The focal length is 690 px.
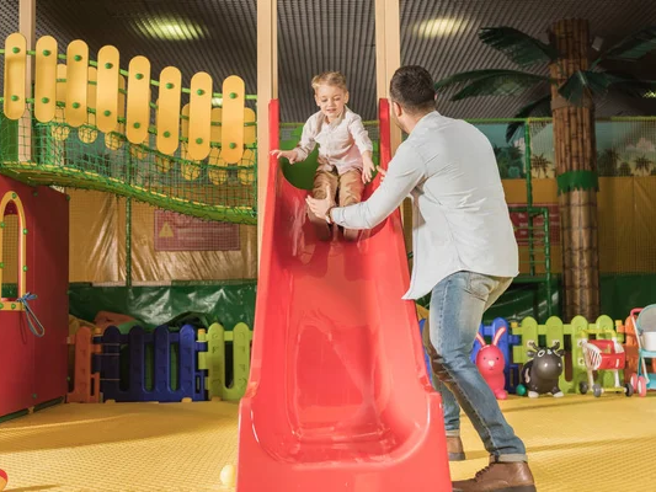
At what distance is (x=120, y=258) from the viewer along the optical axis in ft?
29.4

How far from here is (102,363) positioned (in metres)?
5.86

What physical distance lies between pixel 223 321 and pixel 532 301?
12.2ft

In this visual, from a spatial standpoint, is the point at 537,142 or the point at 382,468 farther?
the point at 537,142

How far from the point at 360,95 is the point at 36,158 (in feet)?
23.6

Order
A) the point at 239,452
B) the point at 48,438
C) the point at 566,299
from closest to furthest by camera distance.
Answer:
the point at 239,452 < the point at 48,438 < the point at 566,299

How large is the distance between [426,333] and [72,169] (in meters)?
2.78

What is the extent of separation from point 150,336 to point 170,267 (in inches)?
128

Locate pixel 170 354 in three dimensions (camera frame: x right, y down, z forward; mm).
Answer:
(-1322, 915, 5862)

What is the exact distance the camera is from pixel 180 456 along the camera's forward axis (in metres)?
3.46

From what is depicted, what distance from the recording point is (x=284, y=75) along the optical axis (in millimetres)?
10725

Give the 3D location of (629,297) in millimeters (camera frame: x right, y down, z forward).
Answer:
(3750, 635, 8572)

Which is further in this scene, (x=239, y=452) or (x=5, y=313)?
(x=5, y=313)

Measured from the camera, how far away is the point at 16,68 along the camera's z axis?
176 inches

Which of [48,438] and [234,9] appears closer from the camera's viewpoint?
[48,438]

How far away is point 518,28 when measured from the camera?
9313 millimetres

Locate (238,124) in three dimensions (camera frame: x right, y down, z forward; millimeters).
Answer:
(-559, -755, 4339)

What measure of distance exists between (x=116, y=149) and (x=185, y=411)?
6.48 ft

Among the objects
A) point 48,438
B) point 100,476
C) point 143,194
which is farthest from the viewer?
point 143,194

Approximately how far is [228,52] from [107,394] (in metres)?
5.65

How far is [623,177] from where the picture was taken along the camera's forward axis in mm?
9403

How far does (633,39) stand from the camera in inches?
323

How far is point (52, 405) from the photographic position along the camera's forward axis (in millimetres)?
5530
